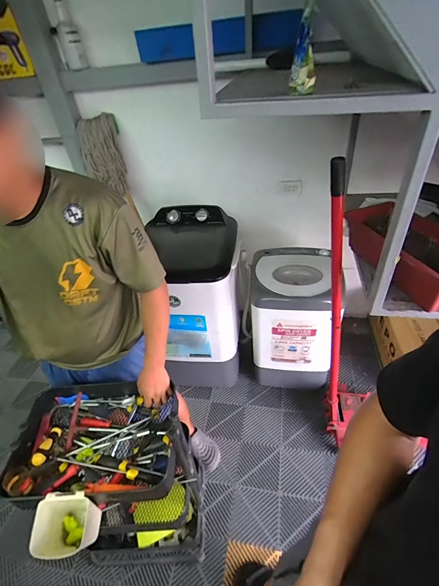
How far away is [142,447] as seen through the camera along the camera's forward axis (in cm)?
83.7

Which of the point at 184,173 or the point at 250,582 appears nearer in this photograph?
the point at 250,582

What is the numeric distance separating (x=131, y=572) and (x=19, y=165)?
1.44 m

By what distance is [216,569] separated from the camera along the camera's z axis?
1.15 m

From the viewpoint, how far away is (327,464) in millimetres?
1385

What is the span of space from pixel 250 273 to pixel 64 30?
1.32 m

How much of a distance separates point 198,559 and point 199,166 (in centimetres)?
174.8

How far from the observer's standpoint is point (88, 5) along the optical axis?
123.2cm

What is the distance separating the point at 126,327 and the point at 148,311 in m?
0.15

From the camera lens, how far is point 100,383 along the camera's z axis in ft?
3.12

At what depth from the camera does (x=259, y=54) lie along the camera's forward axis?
3.710ft

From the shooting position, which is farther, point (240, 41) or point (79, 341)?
point (240, 41)

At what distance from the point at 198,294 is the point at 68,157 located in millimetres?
1077

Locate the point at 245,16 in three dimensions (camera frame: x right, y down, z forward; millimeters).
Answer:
(96, -1009, 1100)

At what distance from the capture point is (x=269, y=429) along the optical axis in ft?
5.08

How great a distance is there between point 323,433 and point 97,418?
3.619 feet

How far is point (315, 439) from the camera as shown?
1478 mm

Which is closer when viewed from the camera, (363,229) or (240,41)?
(363,229)

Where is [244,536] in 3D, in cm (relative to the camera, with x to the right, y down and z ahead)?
(10.2, 99.3, 122.8)

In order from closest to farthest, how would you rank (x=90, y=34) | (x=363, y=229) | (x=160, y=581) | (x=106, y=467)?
(x=106, y=467) < (x=363, y=229) < (x=160, y=581) < (x=90, y=34)

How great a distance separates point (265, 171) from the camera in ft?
4.95

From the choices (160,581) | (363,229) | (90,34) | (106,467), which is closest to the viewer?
(106,467)

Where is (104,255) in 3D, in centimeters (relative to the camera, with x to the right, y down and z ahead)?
(-27.8, -9.1, 72.9)
